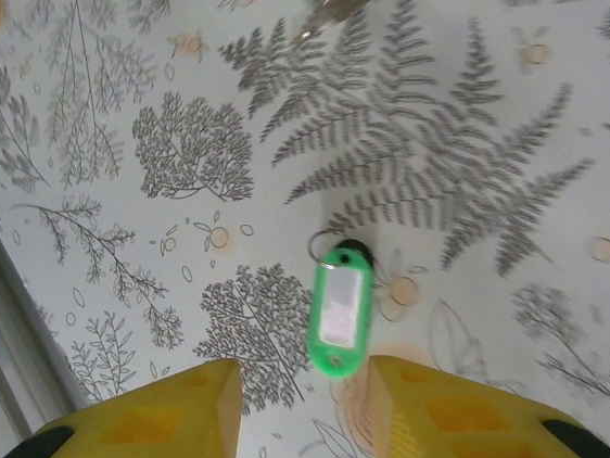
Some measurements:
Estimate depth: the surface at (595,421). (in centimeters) Roughly 13.7cm from the viewpoint.
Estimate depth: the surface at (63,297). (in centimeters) Roughly 21.1cm from the viewpoint.
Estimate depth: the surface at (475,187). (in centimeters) Roughly 15.5cm from the viewpoint.
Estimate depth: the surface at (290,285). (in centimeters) Roughly 17.4cm from the viewpoint.
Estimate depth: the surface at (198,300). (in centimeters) Roughly 18.7cm from the viewpoint.
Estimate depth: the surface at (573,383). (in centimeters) Roughly 14.0cm from the viewpoint.
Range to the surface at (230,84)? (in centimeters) The depth is 19.4cm.
